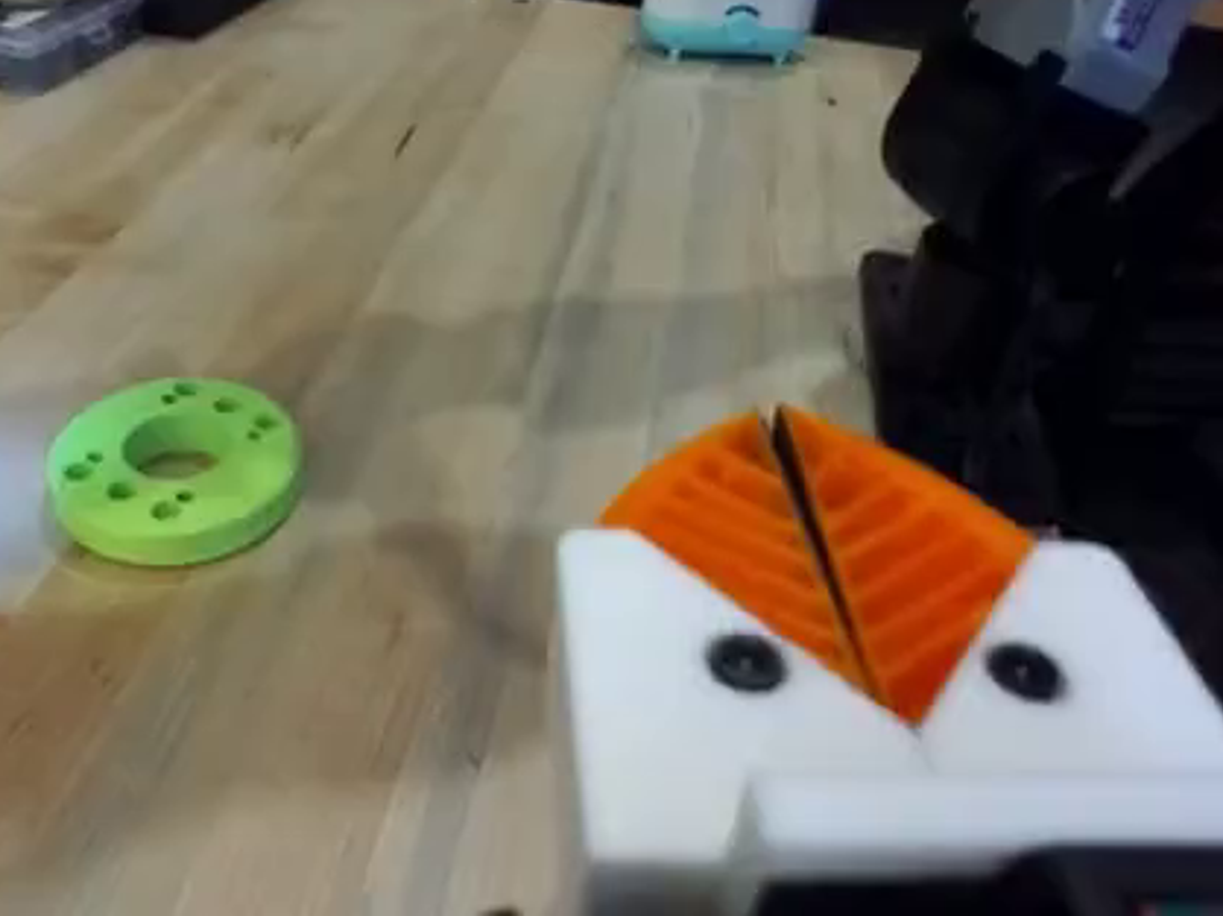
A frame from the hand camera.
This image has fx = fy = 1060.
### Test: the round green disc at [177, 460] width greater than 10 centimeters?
no

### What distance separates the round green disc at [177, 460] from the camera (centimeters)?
40.6

